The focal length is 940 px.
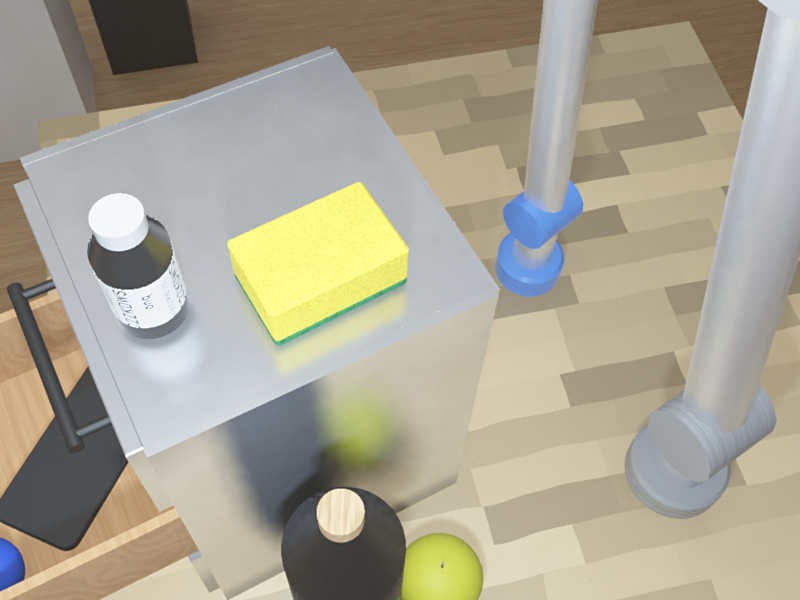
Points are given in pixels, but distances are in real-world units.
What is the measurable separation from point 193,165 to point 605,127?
653 mm

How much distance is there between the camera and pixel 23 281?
1.96 metres

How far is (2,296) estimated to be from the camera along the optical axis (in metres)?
1.94

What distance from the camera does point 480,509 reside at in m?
0.92

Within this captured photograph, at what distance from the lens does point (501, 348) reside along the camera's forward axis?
3.312 ft

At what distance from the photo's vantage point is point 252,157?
2.213 feet

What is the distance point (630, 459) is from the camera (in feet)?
3.01

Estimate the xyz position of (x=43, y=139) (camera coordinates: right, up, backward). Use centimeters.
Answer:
(-43.0, 19.4, -113.8)

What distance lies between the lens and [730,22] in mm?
2401

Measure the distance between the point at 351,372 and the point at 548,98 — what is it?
341 mm

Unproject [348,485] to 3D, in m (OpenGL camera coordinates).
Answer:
(-0.042, -0.153, -0.778)

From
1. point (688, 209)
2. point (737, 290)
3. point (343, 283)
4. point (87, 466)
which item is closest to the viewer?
point (343, 283)

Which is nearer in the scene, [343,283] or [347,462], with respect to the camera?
[343,283]

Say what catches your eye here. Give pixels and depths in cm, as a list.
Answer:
- bottle [136, 268]: 53.6 cm
- phone [63, 480]: 78.2 cm

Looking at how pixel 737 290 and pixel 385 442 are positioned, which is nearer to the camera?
pixel 737 290

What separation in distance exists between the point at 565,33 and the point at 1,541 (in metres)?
0.59

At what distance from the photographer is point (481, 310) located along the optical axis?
0.63 metres

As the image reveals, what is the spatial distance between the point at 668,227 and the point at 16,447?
0.73 metres
